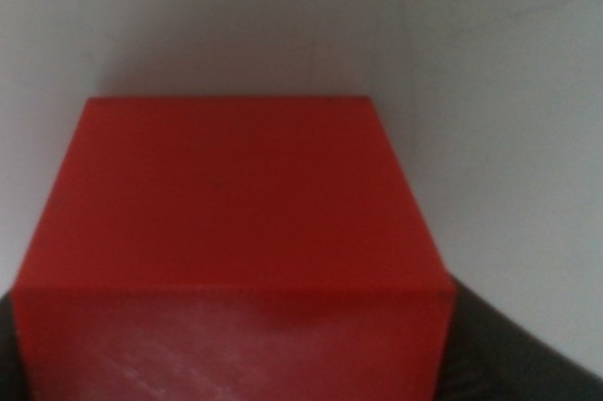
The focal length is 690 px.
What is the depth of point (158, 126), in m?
0.111
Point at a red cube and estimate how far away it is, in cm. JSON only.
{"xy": [234, 282], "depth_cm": 7.8}
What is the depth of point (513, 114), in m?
0.124
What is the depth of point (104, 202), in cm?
9.1
